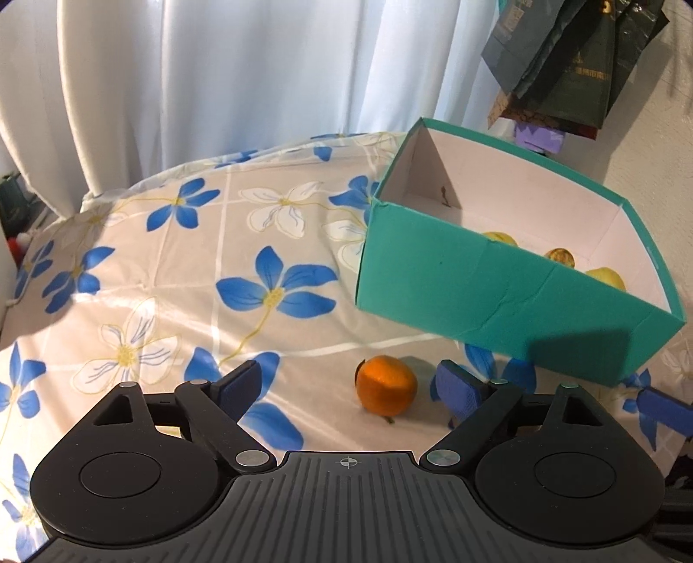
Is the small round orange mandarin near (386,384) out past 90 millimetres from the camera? Yes.
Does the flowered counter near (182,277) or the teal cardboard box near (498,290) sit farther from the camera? flowered counter
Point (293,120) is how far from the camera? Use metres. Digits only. 0.493
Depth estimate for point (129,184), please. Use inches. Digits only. 16.3
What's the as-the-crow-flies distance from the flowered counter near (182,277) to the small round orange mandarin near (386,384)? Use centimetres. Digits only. 21.3
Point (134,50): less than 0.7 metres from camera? Yes.
